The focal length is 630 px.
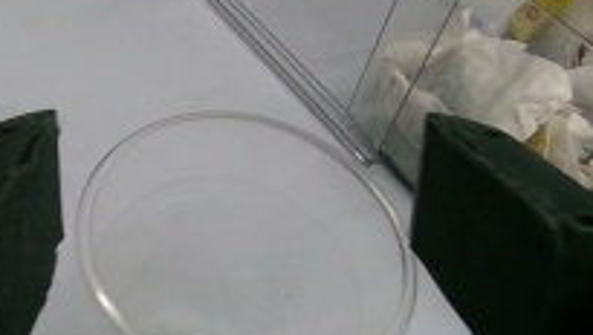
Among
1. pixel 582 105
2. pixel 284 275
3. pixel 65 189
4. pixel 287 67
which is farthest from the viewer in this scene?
pixel 287 67

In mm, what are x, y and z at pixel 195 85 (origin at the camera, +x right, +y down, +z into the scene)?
(-49, -40, 299)

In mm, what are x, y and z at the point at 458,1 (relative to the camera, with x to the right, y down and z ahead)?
(55, -58, 229)

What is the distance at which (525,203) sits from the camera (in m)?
0.080

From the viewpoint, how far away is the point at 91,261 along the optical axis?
4.57 inches

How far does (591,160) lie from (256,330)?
13.3 centimetres

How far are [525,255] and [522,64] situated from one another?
19.7 cm

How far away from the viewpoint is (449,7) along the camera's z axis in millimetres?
232

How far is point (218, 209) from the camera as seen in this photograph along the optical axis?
0.170m

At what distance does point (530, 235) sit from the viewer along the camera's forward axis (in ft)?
0.260

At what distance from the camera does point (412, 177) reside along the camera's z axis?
0.285 m

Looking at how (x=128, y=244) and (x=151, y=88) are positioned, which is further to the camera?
(x=151, y=88)

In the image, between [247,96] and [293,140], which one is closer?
[293,140]

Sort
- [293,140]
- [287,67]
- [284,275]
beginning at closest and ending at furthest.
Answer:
[293,140], [284,275], [287,67]

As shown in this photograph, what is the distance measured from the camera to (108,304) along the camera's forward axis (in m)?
0.102

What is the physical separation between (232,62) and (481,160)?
9.57 inches

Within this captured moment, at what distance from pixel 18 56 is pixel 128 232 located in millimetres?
166

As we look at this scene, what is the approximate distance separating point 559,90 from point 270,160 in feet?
0.444

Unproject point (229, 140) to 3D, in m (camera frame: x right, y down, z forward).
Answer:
(-0.017, -0.007, 0.157)

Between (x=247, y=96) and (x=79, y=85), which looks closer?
(x=79, y=85)

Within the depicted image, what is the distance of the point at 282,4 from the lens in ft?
0.988

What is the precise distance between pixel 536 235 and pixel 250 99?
0.234 meters

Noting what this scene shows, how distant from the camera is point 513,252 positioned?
0.271 ft
